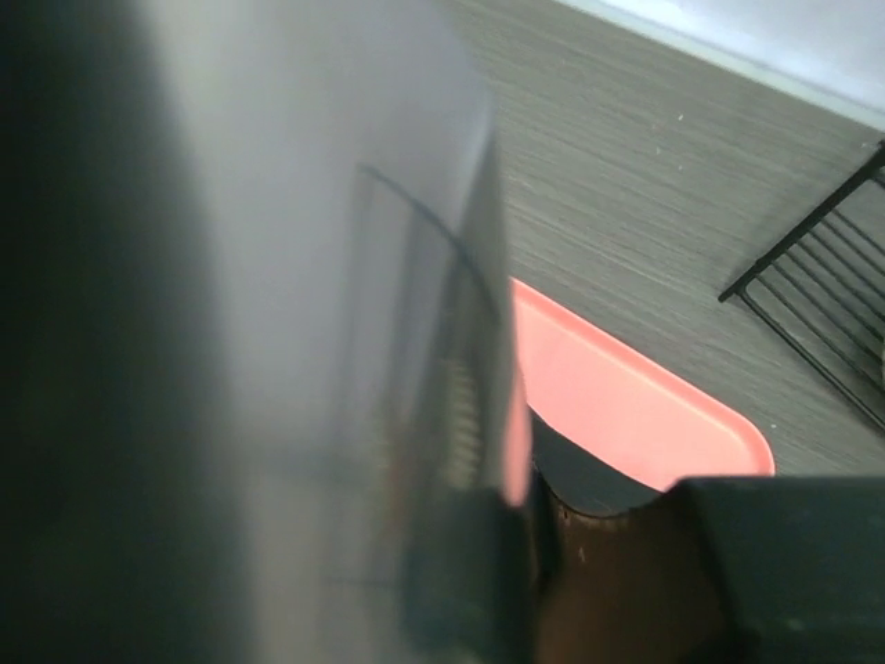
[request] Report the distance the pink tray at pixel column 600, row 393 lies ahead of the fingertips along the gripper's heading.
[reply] The remaining forward travel before the fingers are even with the pink tray at pixel column 600, row 393 is 11.0 centimeters.
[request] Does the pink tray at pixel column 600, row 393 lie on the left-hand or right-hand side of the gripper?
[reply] Compared with the jaws, the pink tray at pixel column 600, row 393 is off to the right.
